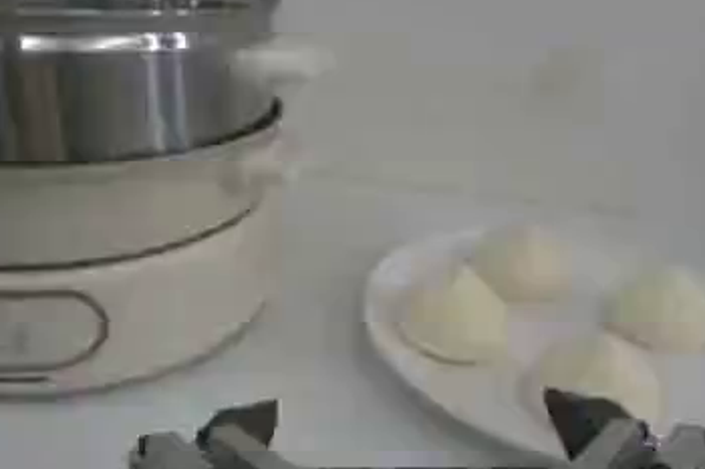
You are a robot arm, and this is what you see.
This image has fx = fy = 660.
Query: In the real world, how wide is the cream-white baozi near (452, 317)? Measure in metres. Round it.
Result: roughly 0.08 m
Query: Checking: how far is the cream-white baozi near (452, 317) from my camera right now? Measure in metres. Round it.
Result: roughly 0.47 m
